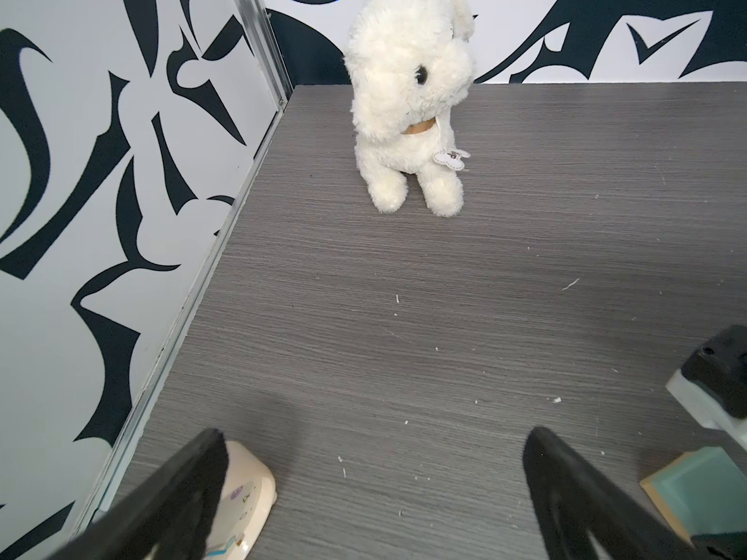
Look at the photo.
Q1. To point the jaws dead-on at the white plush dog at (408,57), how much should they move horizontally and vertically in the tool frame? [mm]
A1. 32 millimetres right, 117 millimetres up

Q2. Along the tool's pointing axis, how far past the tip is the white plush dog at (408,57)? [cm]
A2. roughly 23.4 centimetres

